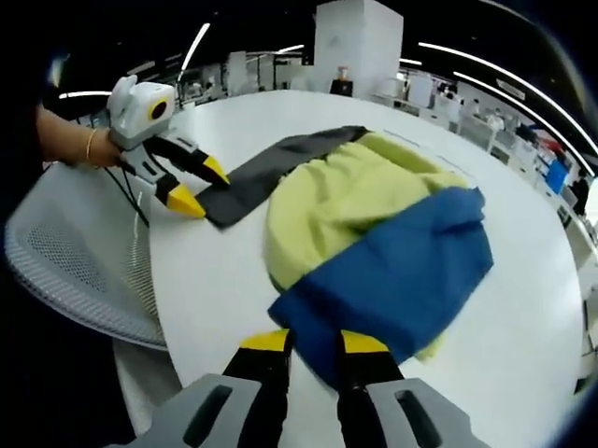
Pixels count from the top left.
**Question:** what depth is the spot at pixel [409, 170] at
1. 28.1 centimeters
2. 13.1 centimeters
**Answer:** 1.

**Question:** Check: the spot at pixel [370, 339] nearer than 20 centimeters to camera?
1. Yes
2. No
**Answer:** 1.

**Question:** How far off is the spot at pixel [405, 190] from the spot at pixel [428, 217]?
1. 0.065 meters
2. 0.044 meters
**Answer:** 2.

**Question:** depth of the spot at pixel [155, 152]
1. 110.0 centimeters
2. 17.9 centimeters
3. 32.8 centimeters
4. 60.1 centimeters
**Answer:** 2.

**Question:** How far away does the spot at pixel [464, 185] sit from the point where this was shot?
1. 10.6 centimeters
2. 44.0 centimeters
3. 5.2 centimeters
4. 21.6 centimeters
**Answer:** 4.

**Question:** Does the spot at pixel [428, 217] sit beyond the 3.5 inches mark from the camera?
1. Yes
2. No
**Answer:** 1.

